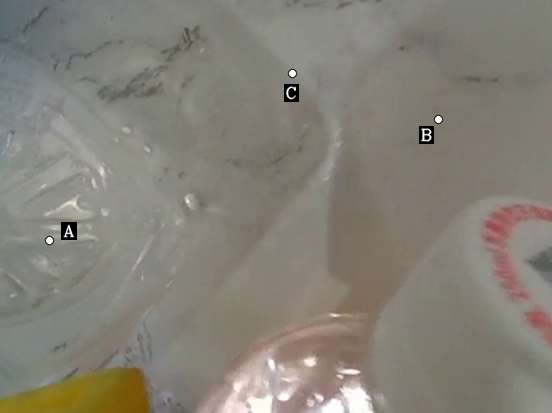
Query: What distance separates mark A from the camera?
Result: Seen from the camera, mark A lies at a depth of 10.8 cm.
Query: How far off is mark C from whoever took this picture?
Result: Mark C lies at roughly 9.9 cm from the camera.
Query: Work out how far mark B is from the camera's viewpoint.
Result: In this image, the depth of mark B is roughly 8.9 cm.
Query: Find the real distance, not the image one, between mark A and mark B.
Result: The real-world distance between mark A and mark B is approximately 6.5 cm.
